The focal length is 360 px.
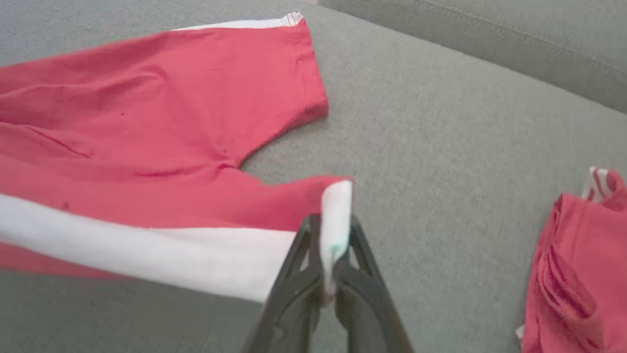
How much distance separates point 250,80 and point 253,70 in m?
0.013

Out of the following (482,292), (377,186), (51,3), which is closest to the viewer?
(482,292)

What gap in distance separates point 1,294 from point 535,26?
1.956 feet

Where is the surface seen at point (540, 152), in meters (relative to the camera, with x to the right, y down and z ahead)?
(0.192, -0.021, 0.297)

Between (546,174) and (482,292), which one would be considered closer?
(482,292)

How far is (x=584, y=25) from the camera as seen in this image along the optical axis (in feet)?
1.410

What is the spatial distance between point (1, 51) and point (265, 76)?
27.1 centimetres

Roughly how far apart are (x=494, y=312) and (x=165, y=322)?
0.709 ft

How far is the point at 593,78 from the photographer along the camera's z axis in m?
0.429

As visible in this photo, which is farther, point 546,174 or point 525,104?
point 525,104

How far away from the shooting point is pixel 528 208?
0.265 meters

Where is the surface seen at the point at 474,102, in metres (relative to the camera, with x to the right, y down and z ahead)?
(0.148, -0.068, 0.327)

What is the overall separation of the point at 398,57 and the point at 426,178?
0.487 feet

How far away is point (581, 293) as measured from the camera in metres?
0.197

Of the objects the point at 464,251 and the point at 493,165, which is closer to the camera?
the point at 464,251

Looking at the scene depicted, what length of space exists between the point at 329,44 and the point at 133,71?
0.184m

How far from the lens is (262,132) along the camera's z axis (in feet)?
0.964

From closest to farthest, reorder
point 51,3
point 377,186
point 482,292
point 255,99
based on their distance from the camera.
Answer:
point 482,292
point 377,186
point 255,99
point 51,3

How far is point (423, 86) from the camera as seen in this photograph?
335 mm

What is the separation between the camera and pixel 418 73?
13.66 inches

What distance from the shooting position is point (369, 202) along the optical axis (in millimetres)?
265

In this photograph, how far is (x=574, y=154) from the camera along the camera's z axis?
299 mm

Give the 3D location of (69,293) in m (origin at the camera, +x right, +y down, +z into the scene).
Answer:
(-0.167, 0.080, 0.243)
